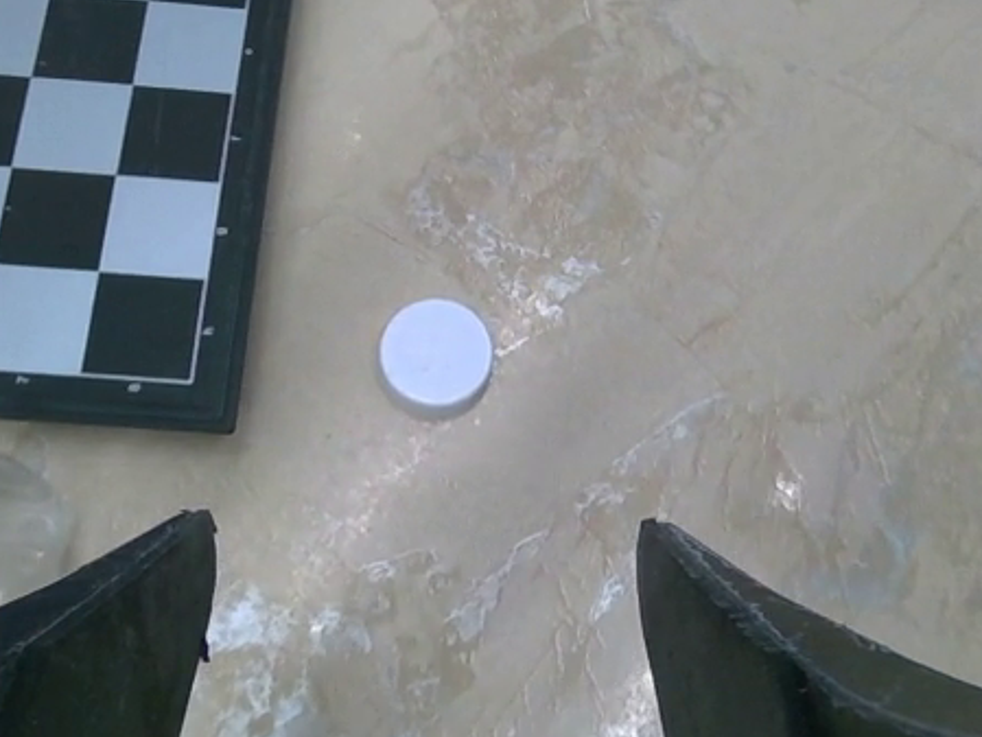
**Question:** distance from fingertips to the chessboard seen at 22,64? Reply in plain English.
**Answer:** The gap from the gripper tips to the chessboard seen at 22,64 is around 25.5 cm.

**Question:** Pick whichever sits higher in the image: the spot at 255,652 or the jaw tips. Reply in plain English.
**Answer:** The jaw tips are higher in the image.

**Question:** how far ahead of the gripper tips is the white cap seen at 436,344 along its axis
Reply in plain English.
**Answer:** Moving straight along its axis, the tool tip reaches the level of the white cap seen at 436,344 after 12.8 cm.

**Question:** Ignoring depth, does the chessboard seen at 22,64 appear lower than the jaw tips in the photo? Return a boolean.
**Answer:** False.

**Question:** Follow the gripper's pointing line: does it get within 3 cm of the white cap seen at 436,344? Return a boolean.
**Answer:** False

